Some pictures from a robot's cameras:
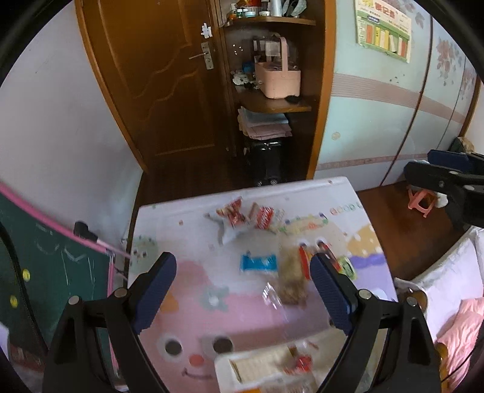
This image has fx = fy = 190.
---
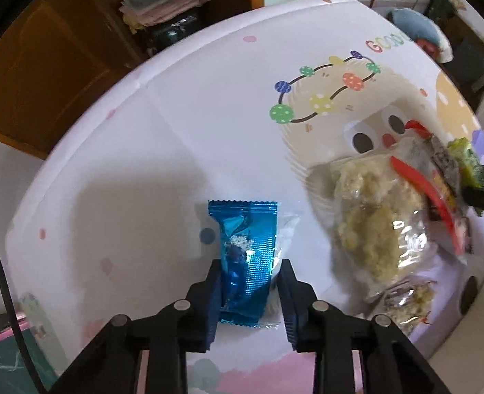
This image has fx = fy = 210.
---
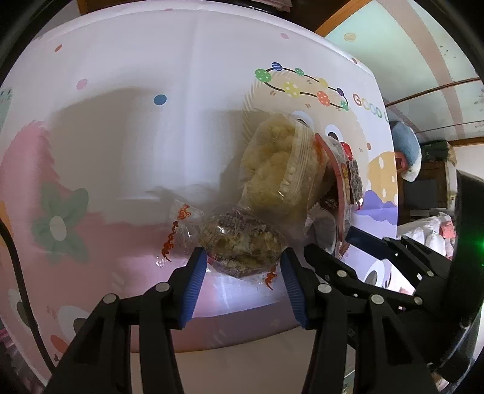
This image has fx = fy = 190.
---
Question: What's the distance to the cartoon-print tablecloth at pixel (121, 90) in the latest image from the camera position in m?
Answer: 0.105

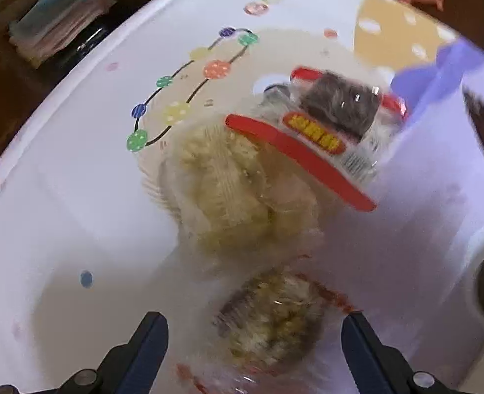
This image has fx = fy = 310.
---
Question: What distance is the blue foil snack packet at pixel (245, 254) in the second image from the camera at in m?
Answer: 0.102

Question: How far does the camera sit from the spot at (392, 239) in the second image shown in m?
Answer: 0.089

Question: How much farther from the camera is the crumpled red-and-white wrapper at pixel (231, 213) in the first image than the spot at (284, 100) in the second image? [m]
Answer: 0.272

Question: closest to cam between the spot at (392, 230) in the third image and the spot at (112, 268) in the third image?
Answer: spot at (112, 268) in the third image

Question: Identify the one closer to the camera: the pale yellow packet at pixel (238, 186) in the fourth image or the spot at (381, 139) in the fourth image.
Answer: pale yellow packet at pixel (238, 186) in the fourth image

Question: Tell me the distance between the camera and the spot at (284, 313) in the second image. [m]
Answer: 0.083

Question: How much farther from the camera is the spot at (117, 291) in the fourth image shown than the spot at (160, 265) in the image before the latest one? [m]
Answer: 0.045

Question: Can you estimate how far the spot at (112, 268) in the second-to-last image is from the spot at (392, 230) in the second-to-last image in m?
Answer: 0.342

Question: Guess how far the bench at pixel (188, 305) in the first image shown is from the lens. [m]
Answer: 0.353

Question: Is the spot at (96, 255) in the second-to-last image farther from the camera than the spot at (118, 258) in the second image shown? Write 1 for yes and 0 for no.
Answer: 0

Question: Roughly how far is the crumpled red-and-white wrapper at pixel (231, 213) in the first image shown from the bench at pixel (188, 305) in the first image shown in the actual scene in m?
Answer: 0.229

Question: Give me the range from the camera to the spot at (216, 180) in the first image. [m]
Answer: 1.461

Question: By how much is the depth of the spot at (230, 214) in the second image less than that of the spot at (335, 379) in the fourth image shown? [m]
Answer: 0.021

